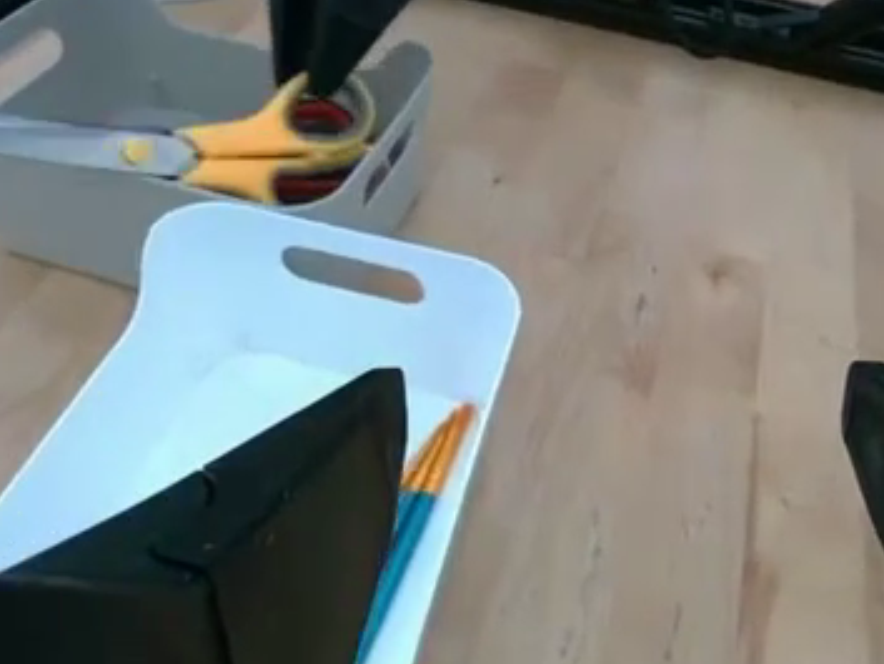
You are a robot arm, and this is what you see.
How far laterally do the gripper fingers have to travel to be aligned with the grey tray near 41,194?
0.223 meters to the left

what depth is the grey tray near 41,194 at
0.339 meters

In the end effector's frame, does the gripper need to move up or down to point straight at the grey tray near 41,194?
down

